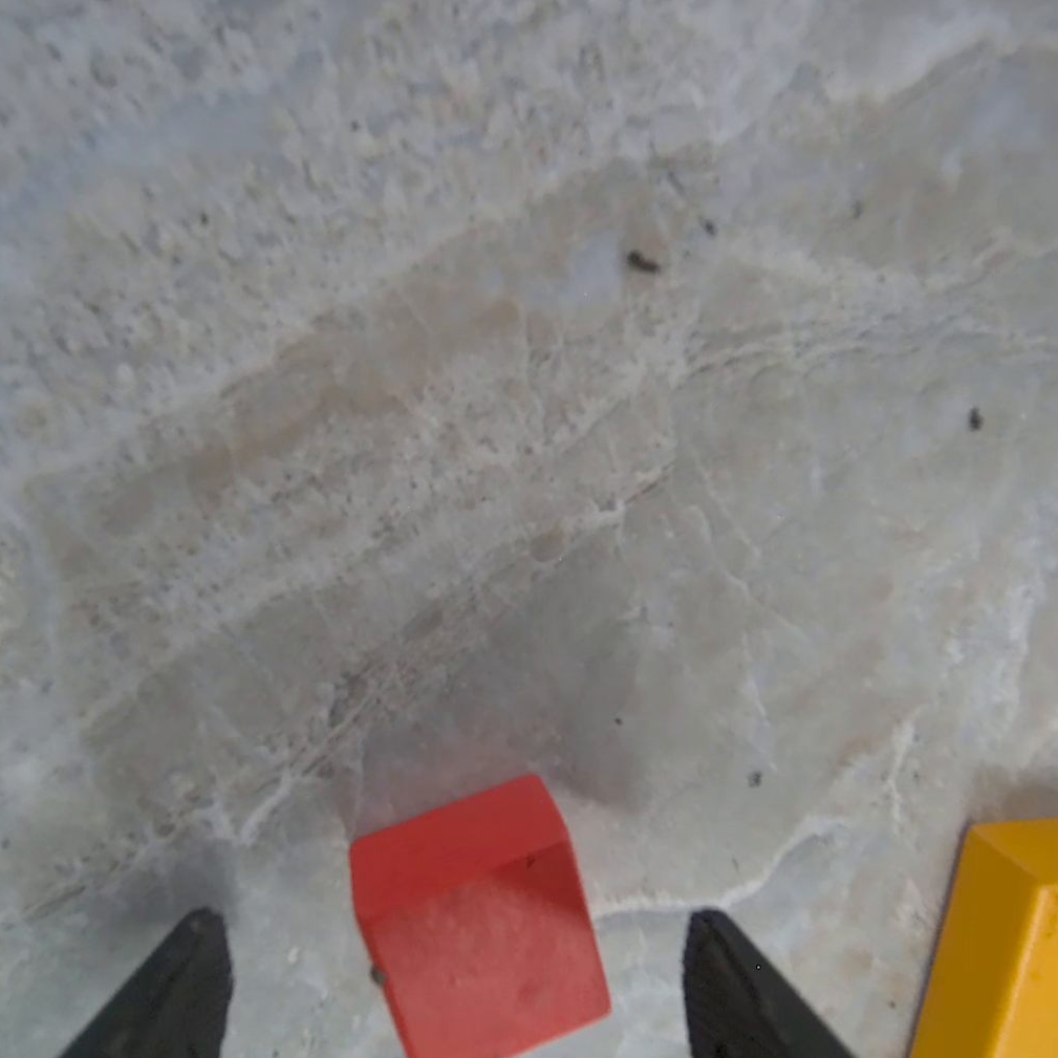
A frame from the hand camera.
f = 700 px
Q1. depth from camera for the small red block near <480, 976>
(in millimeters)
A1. ~95 mm.

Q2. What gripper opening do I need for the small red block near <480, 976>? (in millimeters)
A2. ~29 mm.

